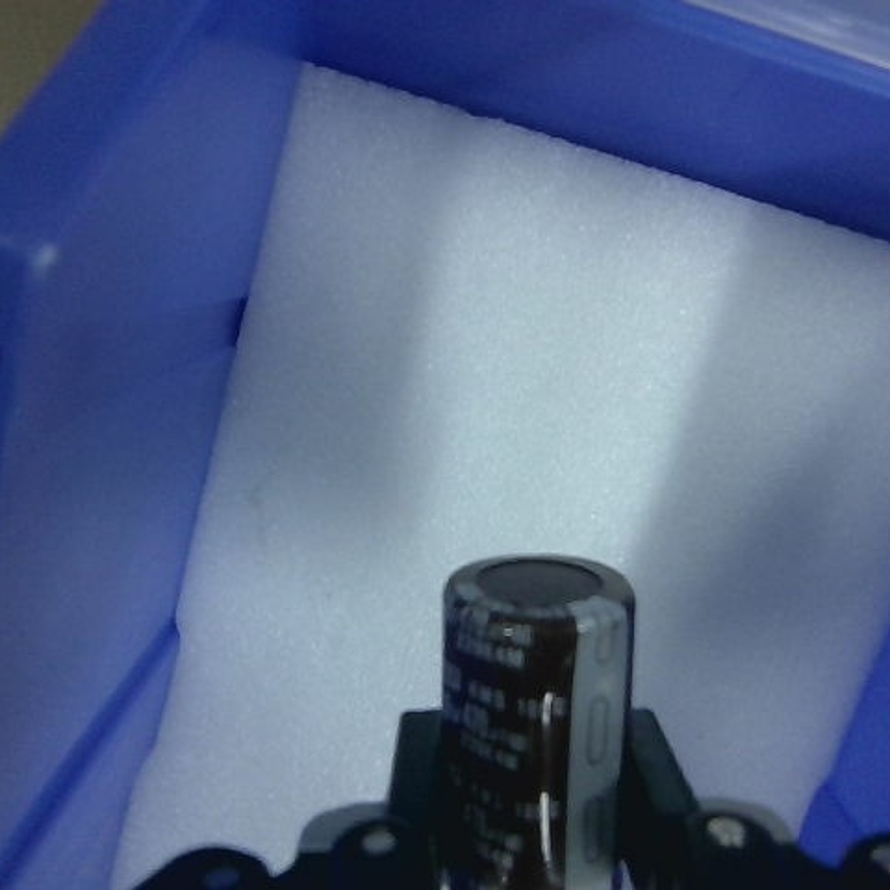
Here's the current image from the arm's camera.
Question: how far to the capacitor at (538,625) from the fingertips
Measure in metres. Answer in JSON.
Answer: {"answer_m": 0.042}

